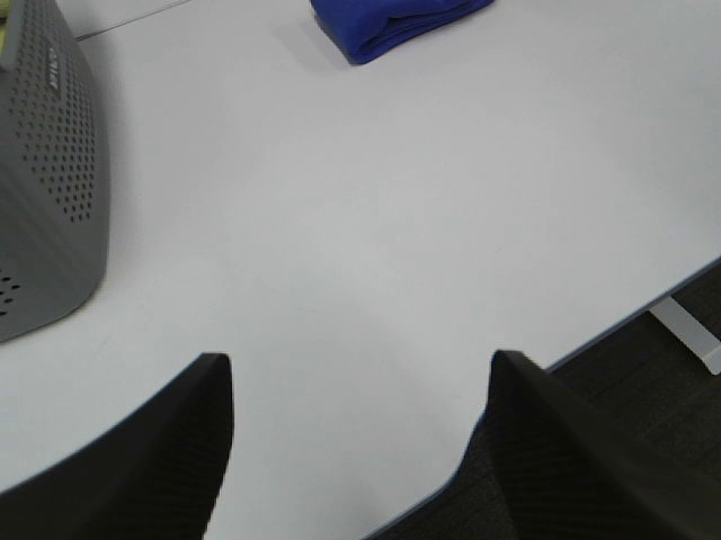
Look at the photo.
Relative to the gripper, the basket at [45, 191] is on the left.
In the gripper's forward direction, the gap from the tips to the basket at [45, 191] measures 10.0in.
